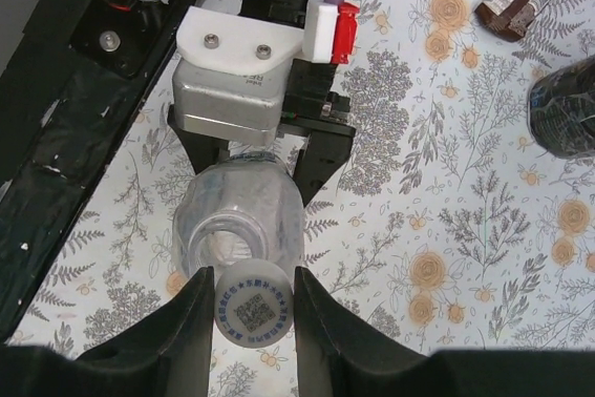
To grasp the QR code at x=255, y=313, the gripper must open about 1.1 cm.
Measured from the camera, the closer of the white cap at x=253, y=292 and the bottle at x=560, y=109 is the white cap.
